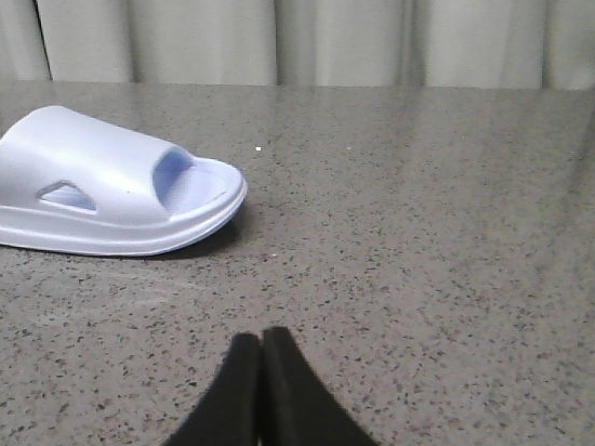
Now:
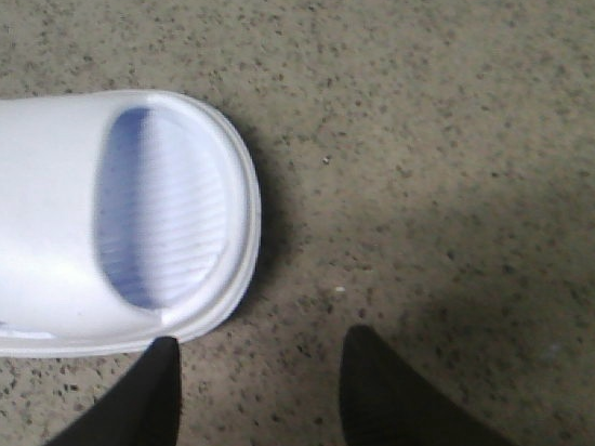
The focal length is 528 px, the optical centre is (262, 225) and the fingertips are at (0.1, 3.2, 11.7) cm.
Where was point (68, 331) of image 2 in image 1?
[112, 206]
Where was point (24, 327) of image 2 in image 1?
[86, 194]
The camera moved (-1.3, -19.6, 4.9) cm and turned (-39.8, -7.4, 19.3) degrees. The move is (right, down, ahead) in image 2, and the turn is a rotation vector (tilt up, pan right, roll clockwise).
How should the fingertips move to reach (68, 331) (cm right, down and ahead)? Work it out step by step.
In image 1: (112, 206)
Lens distortion: small
Corrected for the turn = (112, 206) rotated by (39.8, 7.4, -19.3) degrees = (83, -167)
Parallax in y = -167 − 331 = -498 px
Pixels from centre = -167 − 225 = -392 px
Depth = (focal length × move down − pixels from centre × move ahead) / parallax = (528 × (-19.6) − (-392) × 4.9) / (-498) = (-10348.8 − (-1920.8)) / (-498) = -8428 / (-498) = 16.9 cm
Right of the camera = (x − centre x) × depth / focal length = (68 − 262) × 16.9 / 528 = -6.2 cm
Down from the camera = (y − centre y) × depth / focal length = (331 − 225) × 16.9 / 528 = 3.4 cm
From the fingertips = (right, down, depth) − fingertips = (-6.2, 3.4, 16.9) − (0.1, 3.2, 11.7) = (-6.3, 0.2, 5.2) cm
Between the fingers? no
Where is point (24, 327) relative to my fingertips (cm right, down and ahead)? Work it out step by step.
In image 1: (86, 194)
Lens distortion: small
Corrected for the turn = (86, 194) rotated by (39.8, 7.4, -19.3) degrees = (46, -171)
Parallax in y = -171 − 327 = -498 px
Pixels from centre = -171 − 225 = -396 px
Depth = (focal length × move down − pixels from centre × move ahead) / parallax = (528 × (-19.6) − (-396) × 4.9) / (-498) = (-10348.8 − (-1940.4)) / (-498) = -8408.4 / (-498) = 16.9 cm
Right of the camera = (x − centre x) × depth / focal length = (24 − 262) × 16.9 / 528 = -7.6 cm
Down from the camera = (y − centre y) × depth / focal length = (327 − 225) × 16.9 / 528 = 3.3 cm
From the fingertips = (right, down, depth) − fingertips = (-7.6, 3.3, 16.9) − (0.1, 3.2, 11.7) = (-7.7, 0.1, 5.2) cm
Between the fingers? no
